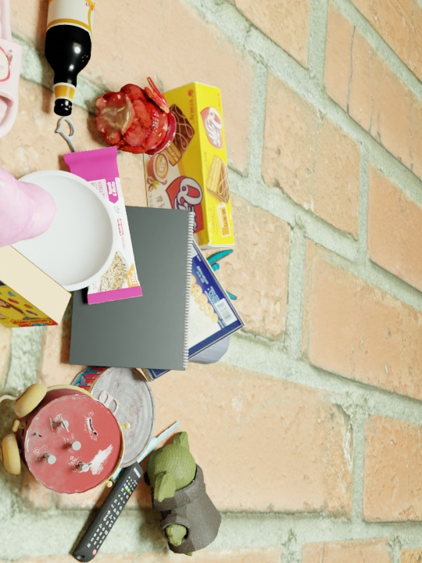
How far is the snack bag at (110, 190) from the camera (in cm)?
90.4
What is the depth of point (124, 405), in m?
0.904
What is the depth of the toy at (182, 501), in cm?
99.0
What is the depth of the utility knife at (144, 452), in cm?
99.7
